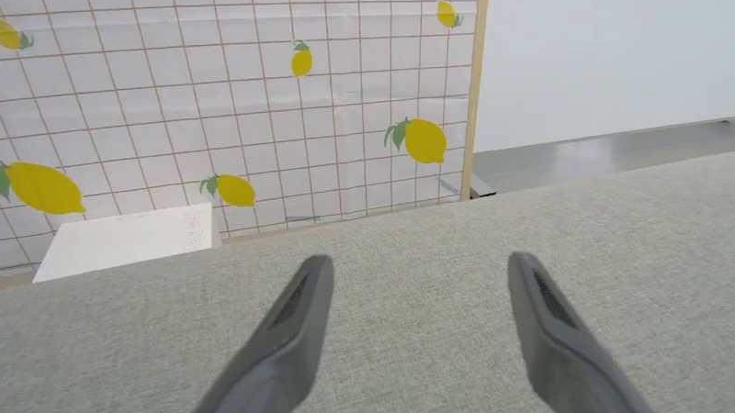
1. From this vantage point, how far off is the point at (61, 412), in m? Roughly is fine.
0.16 m
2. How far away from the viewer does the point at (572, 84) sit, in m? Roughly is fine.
1.05 m
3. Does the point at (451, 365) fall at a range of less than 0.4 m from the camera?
yes
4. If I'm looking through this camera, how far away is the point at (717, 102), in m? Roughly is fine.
1.23 m
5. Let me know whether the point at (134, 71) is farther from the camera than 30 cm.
yes
